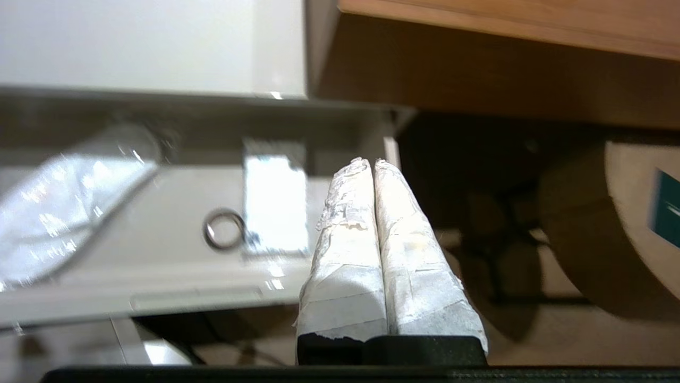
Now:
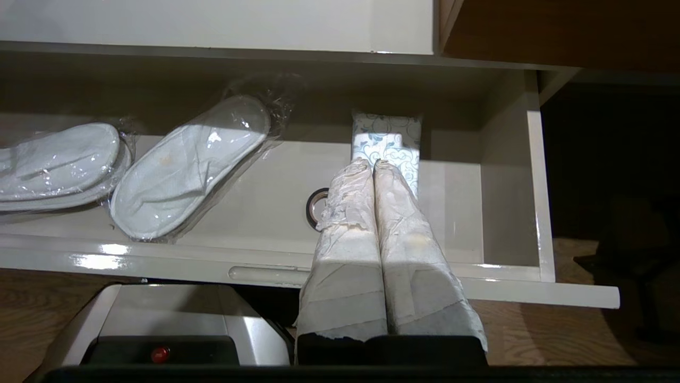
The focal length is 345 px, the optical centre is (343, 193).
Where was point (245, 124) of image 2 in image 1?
[133, 153]
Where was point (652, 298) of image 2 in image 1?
[498, 270]
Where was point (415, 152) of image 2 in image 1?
[300, 170]
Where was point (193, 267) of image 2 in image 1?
[90, 303]
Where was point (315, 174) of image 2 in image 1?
[210, 197]
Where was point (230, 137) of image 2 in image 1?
[117, 166]
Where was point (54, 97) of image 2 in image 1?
out of view
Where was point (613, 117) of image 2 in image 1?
[463, 129]
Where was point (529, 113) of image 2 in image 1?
[385, 138]
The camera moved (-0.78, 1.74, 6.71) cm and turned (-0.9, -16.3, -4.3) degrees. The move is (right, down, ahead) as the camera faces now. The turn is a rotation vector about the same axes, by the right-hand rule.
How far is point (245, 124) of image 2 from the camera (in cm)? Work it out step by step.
Same point in image 1: (133, 153)
Lens distortion: small
Corrected for the turn = (133, 153) rotated by (0.9, 16.3, 4.3) degrees = (253, 142)
Shift in y = 142 - 124 = 18 px
Pixels from centre = 142 - 193 = -51 px
Depth = (focal length × move down - pixels from centre × move ahead) / shift = (345 × 1.74 - (-51) × 6.71) / 18 = (600.3 - (-342.21)) / 18 = 942.51 / 18 = 52.4 cm
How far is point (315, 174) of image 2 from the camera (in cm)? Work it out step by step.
Same point in image 1: (210, 197)
Lens distortion: small
Corrected for the turn = (210, 197) rotated by (0.9, 16.3, 4.3) degrees = (314, 186)
Shift in y = 186 - 174 = 12 px
Pixels from centre = 186 - 193 = -7 px
Depth = (focal length × move down - pixels from centre × move ahead) / shift = (345 × 1.74 - (-7) × 6.71) / 12 = (600.3 - (-46.97)) / 12 = 647.27 / 12 = 53.9 cm
